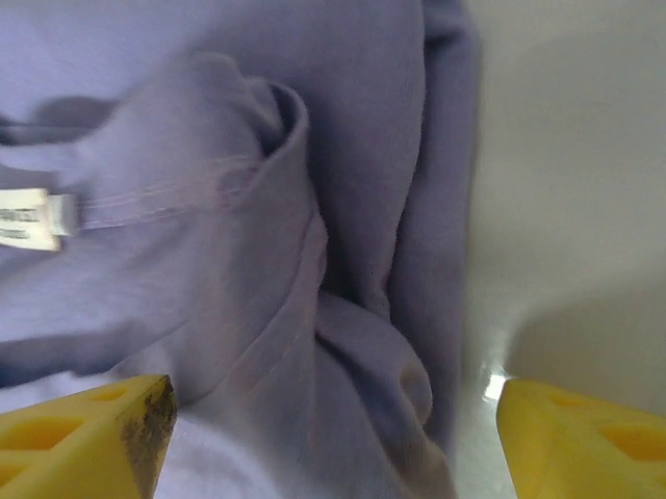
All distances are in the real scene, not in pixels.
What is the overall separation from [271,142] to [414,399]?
0.215 ft

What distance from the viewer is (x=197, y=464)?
0.314ft

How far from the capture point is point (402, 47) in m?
0.082

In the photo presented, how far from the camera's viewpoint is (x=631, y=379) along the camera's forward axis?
0.285 ft

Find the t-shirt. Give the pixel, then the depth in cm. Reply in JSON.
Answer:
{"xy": [343, 343], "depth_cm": 9.0}

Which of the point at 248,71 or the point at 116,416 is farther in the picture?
the point at 248,71

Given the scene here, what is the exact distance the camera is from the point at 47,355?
112mm

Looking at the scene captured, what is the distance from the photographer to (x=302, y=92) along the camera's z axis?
92mm

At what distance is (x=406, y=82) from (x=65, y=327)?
0.106 meters

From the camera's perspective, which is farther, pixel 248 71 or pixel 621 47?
pixel 248 71

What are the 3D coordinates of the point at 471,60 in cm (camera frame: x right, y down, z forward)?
(2.8, -3.8, 8.1)

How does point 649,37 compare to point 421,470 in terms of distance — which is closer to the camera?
point 649,37

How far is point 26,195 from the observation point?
0.105 metres

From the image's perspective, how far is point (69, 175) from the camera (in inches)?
4.05

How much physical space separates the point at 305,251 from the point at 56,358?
0.078m

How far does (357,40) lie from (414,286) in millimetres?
57

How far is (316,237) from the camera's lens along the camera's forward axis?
9.3 centimetres

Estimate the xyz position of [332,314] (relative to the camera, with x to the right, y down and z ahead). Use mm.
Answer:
(0, 15, 95)
